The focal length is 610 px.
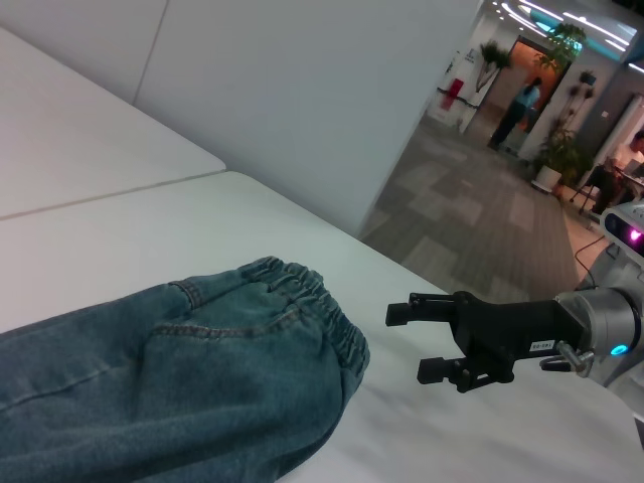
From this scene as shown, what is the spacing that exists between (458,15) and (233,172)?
1.139ft

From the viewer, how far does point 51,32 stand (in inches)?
36.43

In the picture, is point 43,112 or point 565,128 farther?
point 565,128

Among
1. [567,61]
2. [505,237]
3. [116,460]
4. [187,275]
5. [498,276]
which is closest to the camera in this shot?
[116,460]

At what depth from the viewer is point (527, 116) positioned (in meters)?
6.106

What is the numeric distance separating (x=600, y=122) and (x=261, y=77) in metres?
5.788

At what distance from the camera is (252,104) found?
85.2cm

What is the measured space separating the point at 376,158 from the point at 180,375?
0.500 metres

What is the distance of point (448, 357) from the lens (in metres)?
0.625

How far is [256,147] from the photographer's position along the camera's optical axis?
34.16 inches

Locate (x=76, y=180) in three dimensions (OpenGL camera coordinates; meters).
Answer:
(-0.236, 0.063, -0.612)

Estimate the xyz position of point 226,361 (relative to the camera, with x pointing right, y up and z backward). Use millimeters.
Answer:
(-57, -76, -396)

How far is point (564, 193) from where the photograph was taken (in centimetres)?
593.4

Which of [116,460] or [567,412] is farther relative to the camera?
[567,412]

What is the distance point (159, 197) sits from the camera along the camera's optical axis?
663mm

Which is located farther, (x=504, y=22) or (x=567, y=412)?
(x=504, y=22)

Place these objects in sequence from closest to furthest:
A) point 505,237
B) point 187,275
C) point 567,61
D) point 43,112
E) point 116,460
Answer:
point 116,460 → point 187,275 → point 43,112 → point 505,237 → point 567,61

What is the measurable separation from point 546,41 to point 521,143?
0.971 m

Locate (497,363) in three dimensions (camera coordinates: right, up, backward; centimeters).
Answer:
(13.5, -8.8, -45.6)

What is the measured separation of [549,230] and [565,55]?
7.438 ft

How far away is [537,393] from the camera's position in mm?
643

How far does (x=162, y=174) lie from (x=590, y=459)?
53.8 centimetres

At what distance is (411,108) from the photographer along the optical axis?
2.556ft
